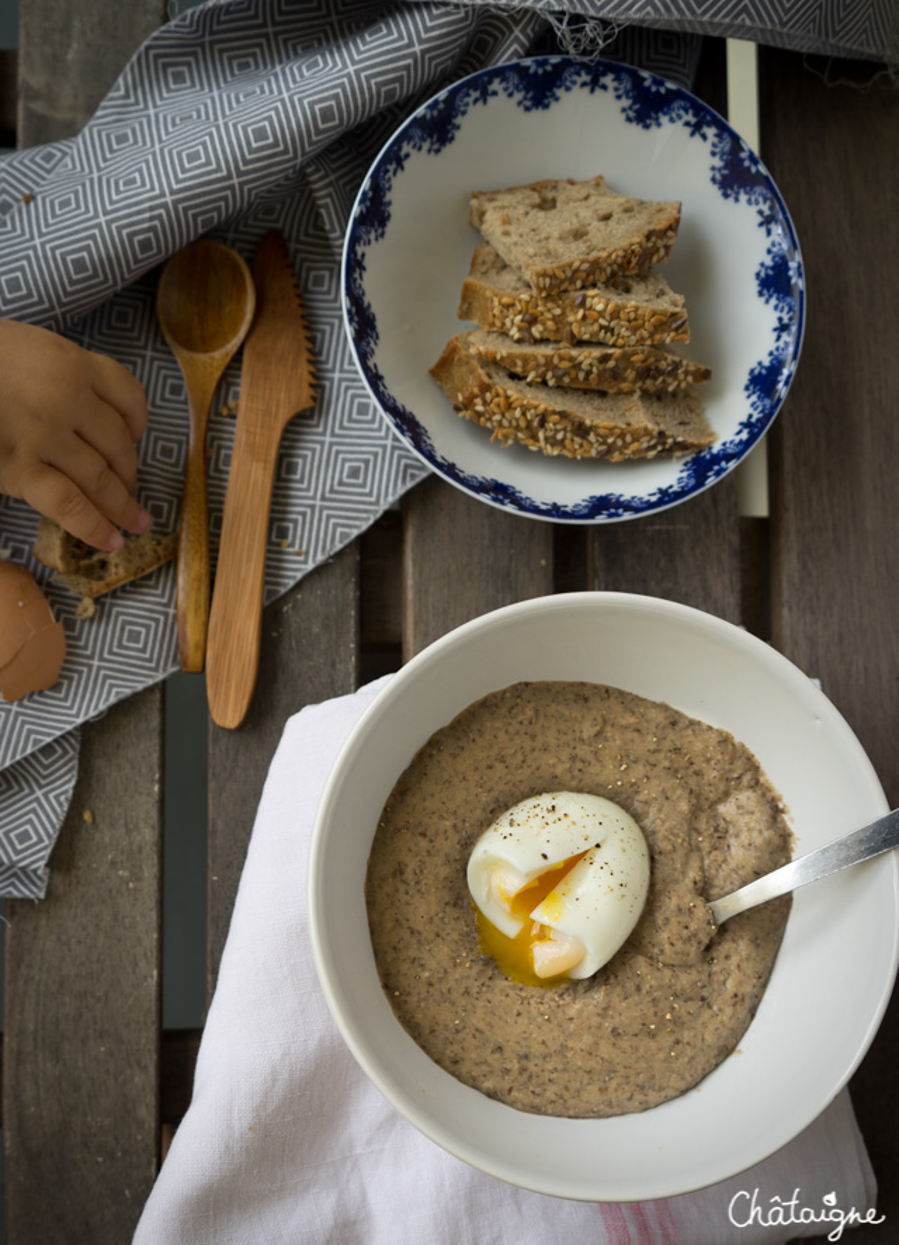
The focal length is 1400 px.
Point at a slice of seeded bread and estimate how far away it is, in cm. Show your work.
Pixel: (569, 413)
Edge pixels: (431, 374), (710, 441)
Size in the image = √((710 - 431)² + (441 - 374)²) = 287 px
Real size ≈ 9.9 cm
Distance from the camera = focal length × real size / size in the image = 1400 × 9.9 / 287 = 48.3 cm
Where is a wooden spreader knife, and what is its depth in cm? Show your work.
Pixel: (253, 475)
Edge pixels: (224, 724), (283, 239)
Size in the image = √((283 - 224)² + (724 - 239)²) = 489 px
Real size ≈ 17.6 cm
Distance from the camera = focal length × real size / size in the image = 1400 × 17.6 / 489 = 50.4 cm
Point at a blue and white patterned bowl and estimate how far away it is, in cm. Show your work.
Pixel: (634, 162)
Edge pixels: (360, 200), (798, 343)
Size in the image = √((798 - 360)² + (343 - 200)²) = 461 px
Real size ≈ 16.2 cm
Distance from the camera = focal length × real size / size in the image = 1400 × 16.2 / 461 = 49.2 cm
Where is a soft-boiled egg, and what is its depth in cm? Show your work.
Pixel: (558, 885)
Edge pixels: (513, 980), (601, 797)
Size in the image = √((601 - 513)² + (980 - 797)²) = 203 px
Real size ≈ 6.4 cm
Distance from the camera = focal length × real size / size in the image = 1400 × 6.4 / 203 = 44.1 cm
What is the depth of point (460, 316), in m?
0.498
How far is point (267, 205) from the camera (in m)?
0.509
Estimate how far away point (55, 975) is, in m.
0.498
